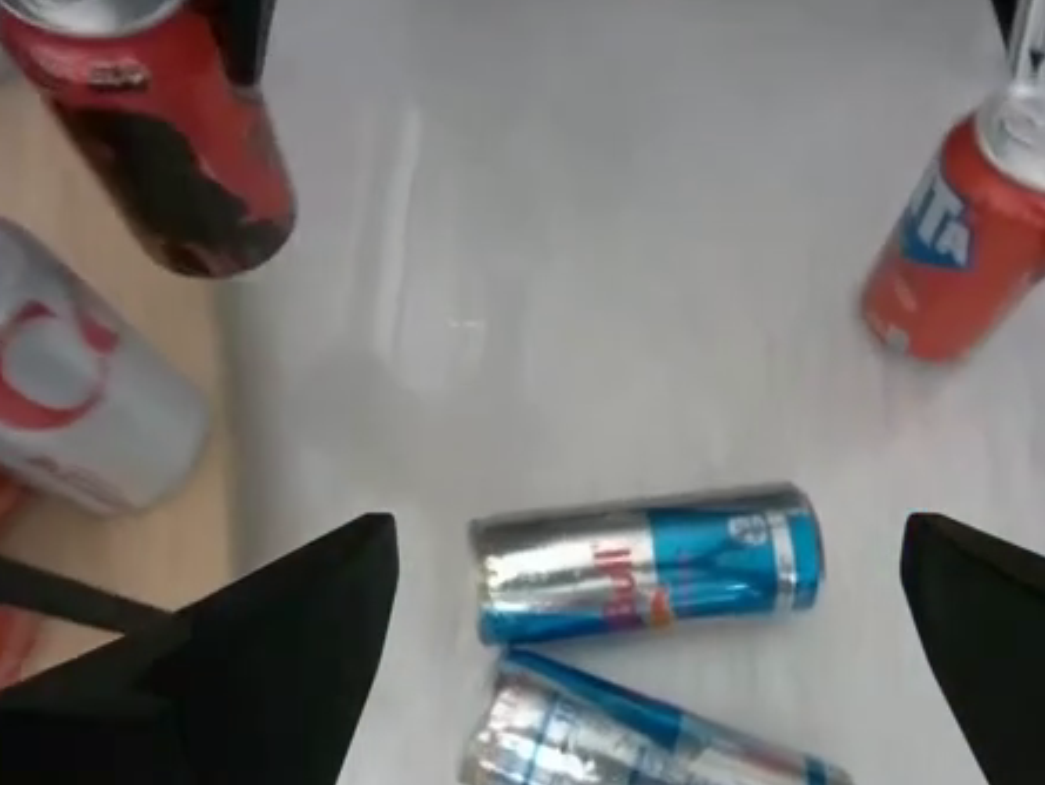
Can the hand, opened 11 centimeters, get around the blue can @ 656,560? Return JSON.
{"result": true}
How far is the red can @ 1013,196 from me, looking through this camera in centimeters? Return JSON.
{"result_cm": 27.7}
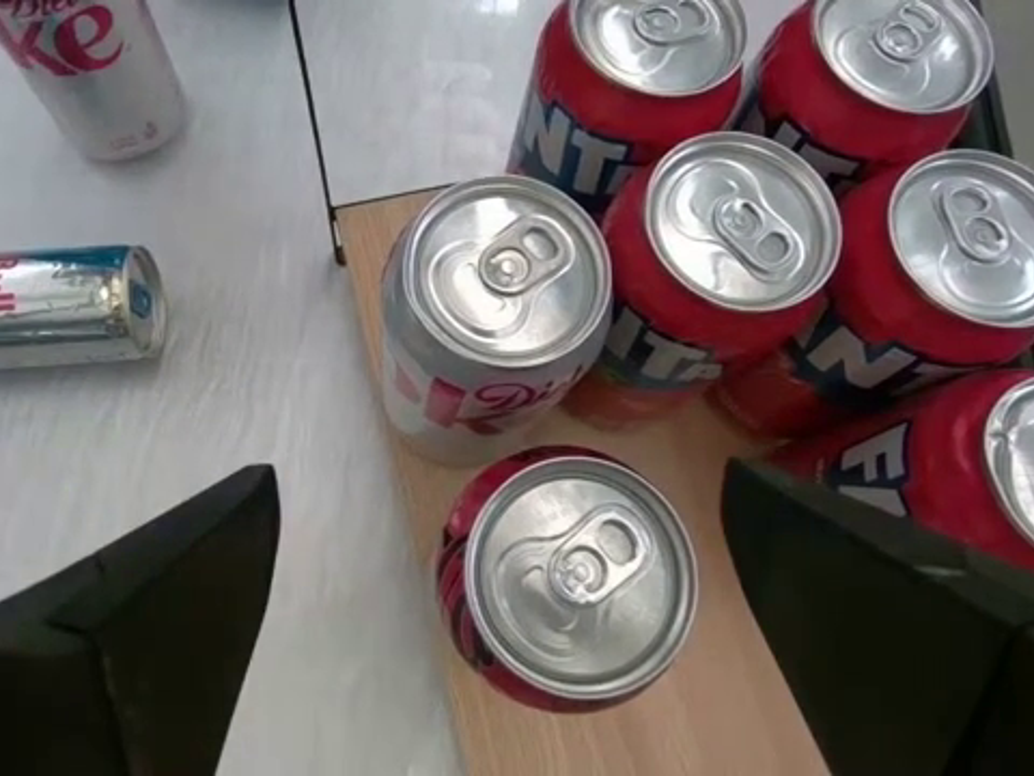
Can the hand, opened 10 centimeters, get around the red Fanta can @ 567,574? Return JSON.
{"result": true}
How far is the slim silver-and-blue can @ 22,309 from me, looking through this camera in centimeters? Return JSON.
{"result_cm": 29.5}
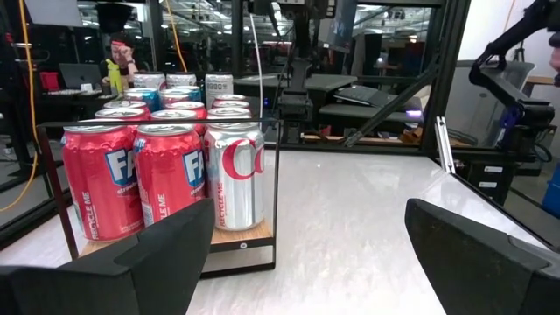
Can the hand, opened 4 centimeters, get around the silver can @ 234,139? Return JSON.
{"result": false}
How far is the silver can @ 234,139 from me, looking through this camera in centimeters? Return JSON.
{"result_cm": 28.2}
